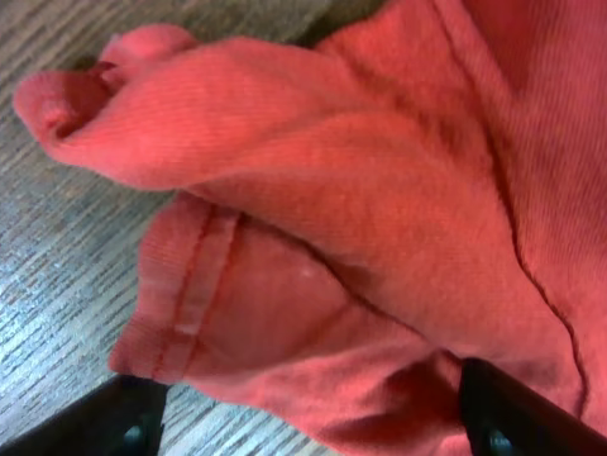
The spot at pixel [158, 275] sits 86 mm from the camera.
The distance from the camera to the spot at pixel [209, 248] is 87 mm.
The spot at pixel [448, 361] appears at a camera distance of 98 mm.
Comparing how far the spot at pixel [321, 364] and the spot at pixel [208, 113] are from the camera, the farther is the spot at pixel [321, 364].
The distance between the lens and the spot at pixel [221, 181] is 79 mm.
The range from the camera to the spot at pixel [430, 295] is 91 mm.
